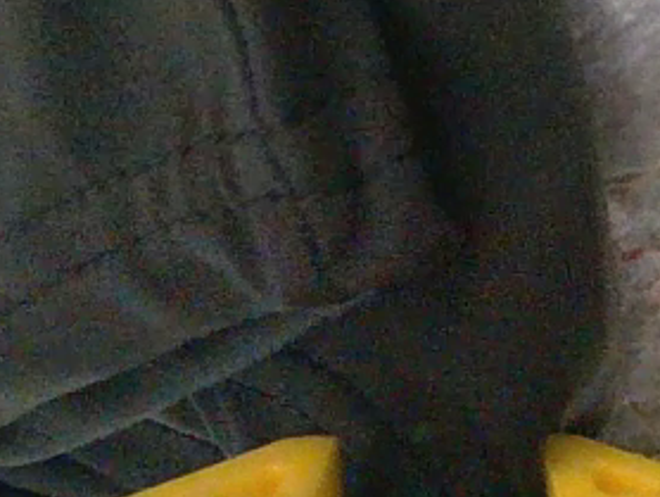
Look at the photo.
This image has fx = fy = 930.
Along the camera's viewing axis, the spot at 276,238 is ninety millimetres out.
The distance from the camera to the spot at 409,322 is ninety-four millimetres.
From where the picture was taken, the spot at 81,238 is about one hundred five millimetres away.
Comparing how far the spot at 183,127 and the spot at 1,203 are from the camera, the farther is the spot at 1,203.
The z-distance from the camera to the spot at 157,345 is one hundred six millimetres.
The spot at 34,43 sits one hundred two millimetres from the camera.
